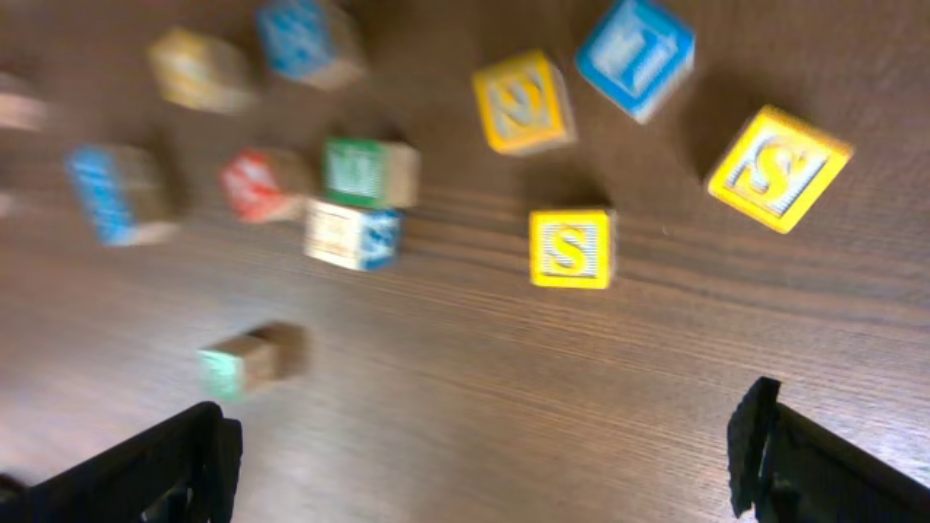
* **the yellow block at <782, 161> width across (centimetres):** 3.2
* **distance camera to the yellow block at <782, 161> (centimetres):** 15.8
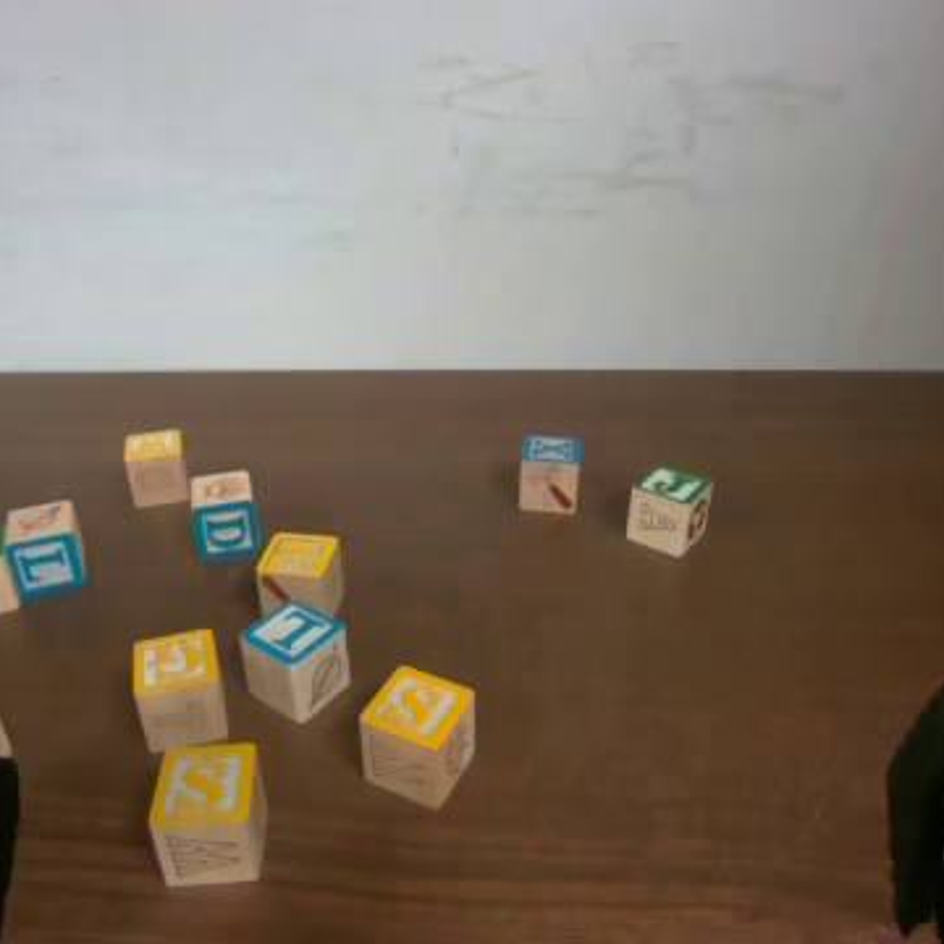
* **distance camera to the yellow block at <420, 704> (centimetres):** 29.5
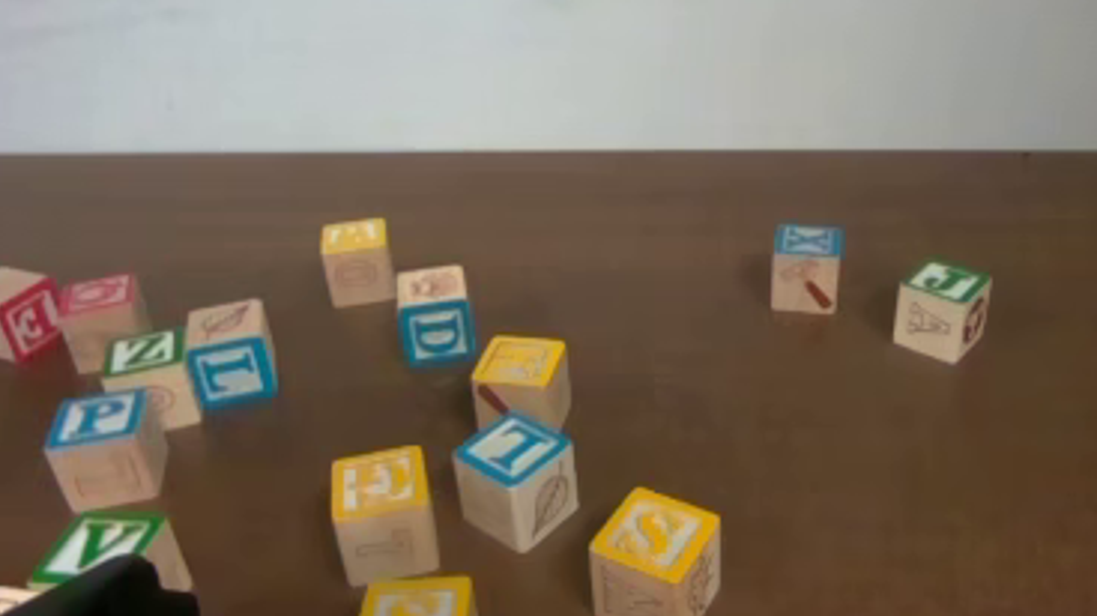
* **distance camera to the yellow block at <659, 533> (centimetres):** 29.4
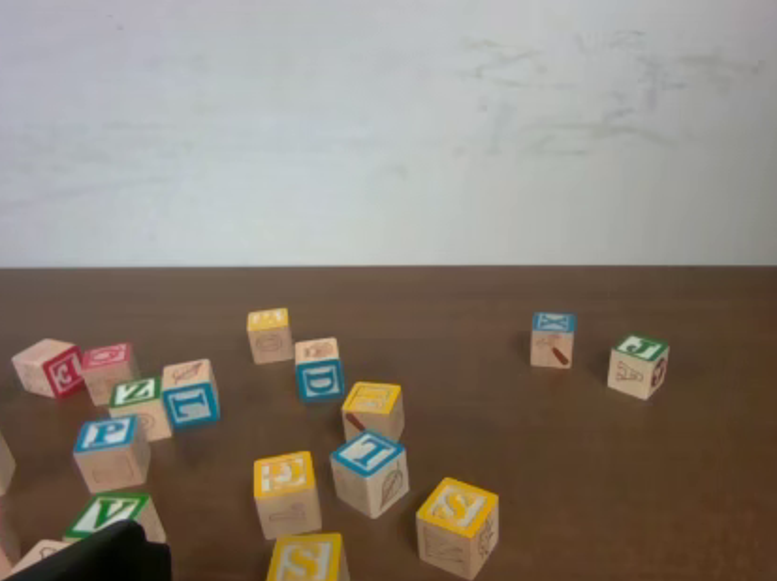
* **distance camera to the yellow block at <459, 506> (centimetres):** 29.4
